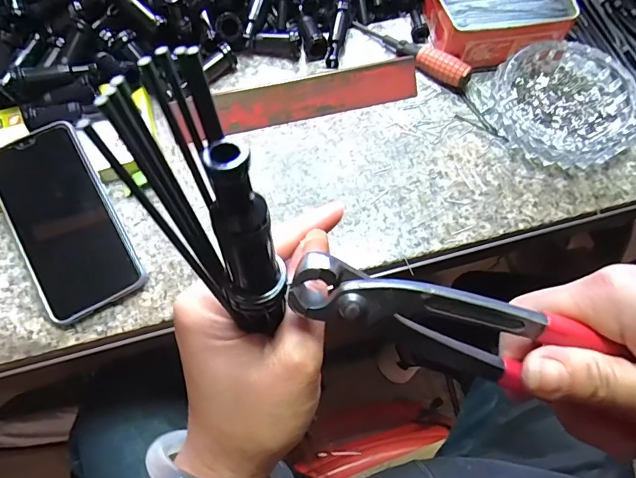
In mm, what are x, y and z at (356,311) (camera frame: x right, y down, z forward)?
(14, 27, 157)

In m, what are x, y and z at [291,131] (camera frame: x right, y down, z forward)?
(-0.025, -0.101, 0.402)

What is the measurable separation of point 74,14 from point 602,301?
1.519 feet

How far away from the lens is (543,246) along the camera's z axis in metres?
1.070

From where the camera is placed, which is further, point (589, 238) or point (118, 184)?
point (589, 238)

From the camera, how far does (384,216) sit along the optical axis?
0.366 metres

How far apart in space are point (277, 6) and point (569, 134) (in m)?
0.311

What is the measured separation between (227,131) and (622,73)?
0.361 meters

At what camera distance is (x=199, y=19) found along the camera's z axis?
1.405 ft

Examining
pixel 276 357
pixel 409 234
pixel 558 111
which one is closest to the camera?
pixel 276 357

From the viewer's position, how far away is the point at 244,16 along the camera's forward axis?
42.2 cm

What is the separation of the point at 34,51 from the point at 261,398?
401mm

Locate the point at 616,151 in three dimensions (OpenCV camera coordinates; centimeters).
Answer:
(26.0, -7.6, 37.3)

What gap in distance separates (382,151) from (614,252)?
93.1cm

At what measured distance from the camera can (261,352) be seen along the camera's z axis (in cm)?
17.2

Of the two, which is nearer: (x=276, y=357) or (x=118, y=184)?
(x=276, y=357)

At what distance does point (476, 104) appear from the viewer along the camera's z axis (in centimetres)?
41.4

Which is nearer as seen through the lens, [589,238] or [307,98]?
[307,98]

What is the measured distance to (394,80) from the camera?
1.328ft

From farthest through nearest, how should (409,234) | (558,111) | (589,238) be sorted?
(589,238) → (558,111) → (409,234)

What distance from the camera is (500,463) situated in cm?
36.9

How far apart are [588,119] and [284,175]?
0.281 m

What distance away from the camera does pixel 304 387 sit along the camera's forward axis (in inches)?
6.72
